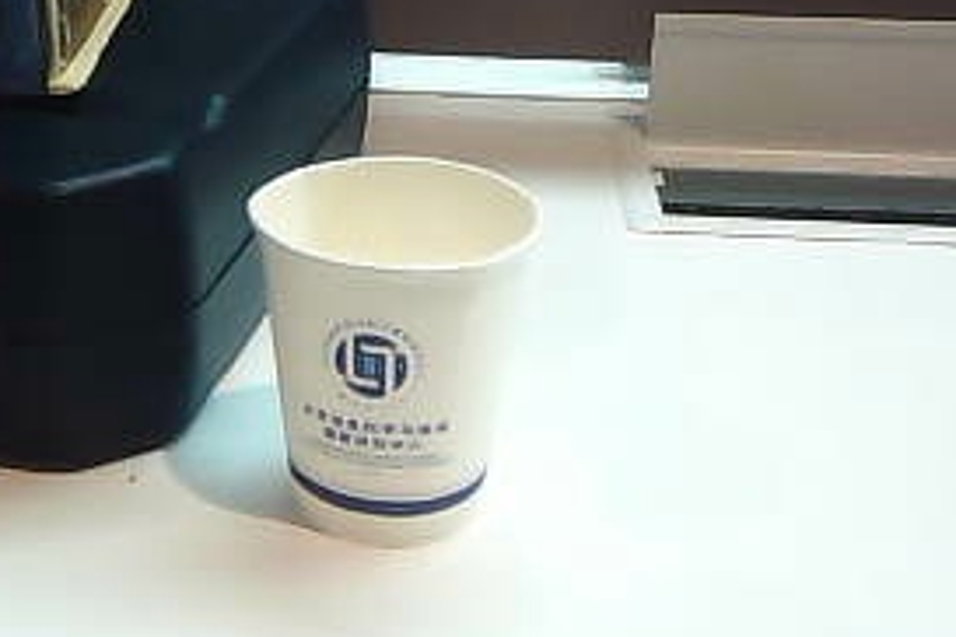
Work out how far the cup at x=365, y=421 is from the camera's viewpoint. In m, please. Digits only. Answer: 0.397
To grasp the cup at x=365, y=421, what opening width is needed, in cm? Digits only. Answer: 5.9
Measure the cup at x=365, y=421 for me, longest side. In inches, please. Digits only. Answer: 4.1
